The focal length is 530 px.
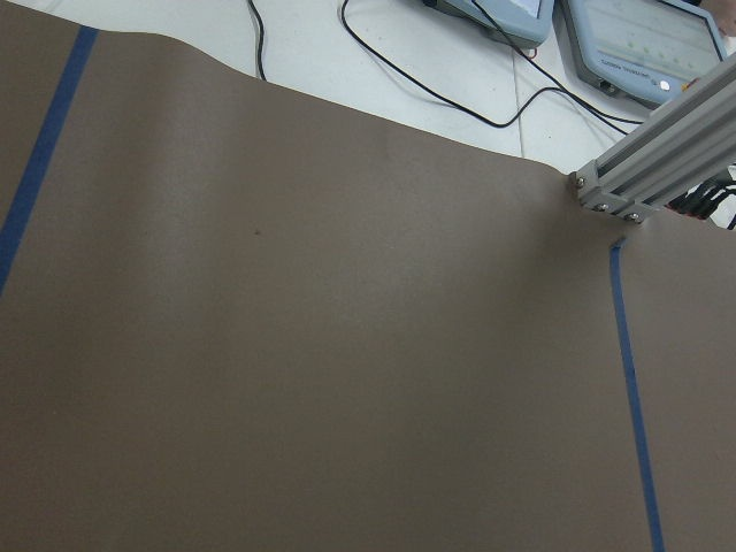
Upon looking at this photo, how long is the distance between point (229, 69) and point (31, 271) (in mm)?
180

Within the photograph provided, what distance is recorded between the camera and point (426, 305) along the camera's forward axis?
1.121 ft

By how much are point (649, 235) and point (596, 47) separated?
34.9 centimetres

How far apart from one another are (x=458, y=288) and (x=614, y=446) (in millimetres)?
146

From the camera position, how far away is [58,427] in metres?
0.242

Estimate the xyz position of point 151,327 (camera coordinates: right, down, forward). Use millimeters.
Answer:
(-111, 25, 274)

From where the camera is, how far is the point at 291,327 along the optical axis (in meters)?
0.302

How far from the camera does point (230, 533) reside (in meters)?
0.251

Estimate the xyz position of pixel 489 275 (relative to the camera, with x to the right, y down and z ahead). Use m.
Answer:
(0.084, -0.003, 0.370)

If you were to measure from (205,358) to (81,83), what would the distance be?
0.591 feet

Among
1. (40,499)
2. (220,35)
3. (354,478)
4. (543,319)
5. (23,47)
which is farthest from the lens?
(220,35)

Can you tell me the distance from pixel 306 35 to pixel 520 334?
375 mm

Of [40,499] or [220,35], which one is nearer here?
[40,499]

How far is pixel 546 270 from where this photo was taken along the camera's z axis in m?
0.392

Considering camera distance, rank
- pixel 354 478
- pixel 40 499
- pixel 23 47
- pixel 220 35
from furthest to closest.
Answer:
pixel 220 35, pixel 23 47, pixel 354 478, pixel 40 499

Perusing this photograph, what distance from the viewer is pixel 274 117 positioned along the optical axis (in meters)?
0.354

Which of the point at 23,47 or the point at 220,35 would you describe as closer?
the point at 23,47

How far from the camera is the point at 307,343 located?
30.2 cm

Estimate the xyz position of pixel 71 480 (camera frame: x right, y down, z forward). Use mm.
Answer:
(-131, 89, 236)

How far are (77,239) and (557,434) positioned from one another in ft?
0.990

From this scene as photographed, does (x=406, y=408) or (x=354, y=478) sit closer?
(x=354, y=478)

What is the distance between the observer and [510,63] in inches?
25.58

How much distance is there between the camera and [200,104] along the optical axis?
0.336m
